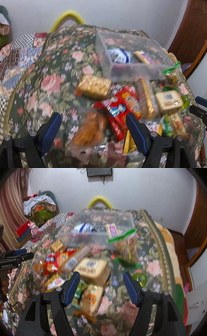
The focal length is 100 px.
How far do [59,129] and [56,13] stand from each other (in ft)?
4.530

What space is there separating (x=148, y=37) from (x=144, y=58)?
0.406 meters

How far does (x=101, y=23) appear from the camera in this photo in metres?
1.280

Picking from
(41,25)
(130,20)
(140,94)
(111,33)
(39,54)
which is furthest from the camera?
(130,20)

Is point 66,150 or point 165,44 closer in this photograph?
point 66,150

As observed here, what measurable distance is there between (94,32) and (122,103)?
38.7 cm

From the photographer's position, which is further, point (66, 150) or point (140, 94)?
point (140, 94)

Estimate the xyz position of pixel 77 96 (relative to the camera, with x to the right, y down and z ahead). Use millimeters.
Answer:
(-62, 31, 233)

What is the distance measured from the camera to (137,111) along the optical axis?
20.0 cm

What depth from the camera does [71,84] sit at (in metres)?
0.246

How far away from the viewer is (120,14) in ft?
3.953

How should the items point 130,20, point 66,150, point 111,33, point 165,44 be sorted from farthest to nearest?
point 165,44
point 130,20
point 111,33
point 66,150

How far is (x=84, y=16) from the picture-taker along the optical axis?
3.678 feet

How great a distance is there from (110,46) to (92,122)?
0.931 ft

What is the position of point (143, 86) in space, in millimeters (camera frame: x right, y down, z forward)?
(99, 5, 236)

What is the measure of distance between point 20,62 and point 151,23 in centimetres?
197.4

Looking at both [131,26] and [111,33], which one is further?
[131,26]

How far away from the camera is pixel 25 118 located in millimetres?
178

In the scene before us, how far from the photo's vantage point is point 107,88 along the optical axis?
22.0 cm

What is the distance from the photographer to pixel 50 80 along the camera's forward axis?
23.3 centimetres

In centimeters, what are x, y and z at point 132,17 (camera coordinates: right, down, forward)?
(49.3, -105.3, 128.6)

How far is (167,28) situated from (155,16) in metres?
0.476

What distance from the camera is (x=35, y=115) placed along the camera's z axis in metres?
0.175
